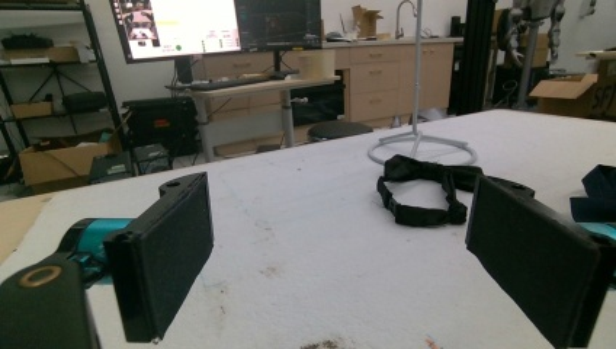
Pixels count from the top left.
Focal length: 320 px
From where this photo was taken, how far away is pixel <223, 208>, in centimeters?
Estimated at 30.6 centimeters.
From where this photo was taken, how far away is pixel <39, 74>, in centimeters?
Estimated at 249.3 centimeters.
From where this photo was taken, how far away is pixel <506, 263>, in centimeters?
Estimated at 7.9 centimeters.
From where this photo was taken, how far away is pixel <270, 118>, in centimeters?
Estimated at 210.7 centimeters.
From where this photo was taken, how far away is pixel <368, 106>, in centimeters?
Estimated at 304.9 centimeters.
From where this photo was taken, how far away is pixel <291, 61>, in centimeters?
Estimated at 232.0 centimeters.
